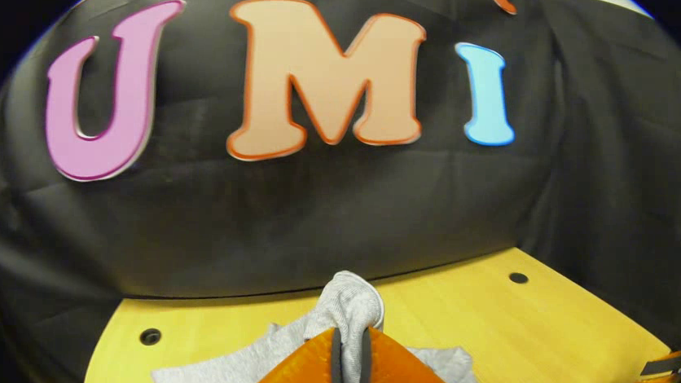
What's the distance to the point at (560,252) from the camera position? Maybe 0.524 meters.
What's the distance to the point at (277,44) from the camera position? Maybe 0.353 meters.
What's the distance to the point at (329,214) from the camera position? Maybe 0.450 meters.
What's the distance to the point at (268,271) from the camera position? Maybe 0.443 meters.
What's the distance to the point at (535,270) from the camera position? Maybe 0.468 meters.
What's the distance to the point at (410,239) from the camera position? Maybe 0.504 meters.
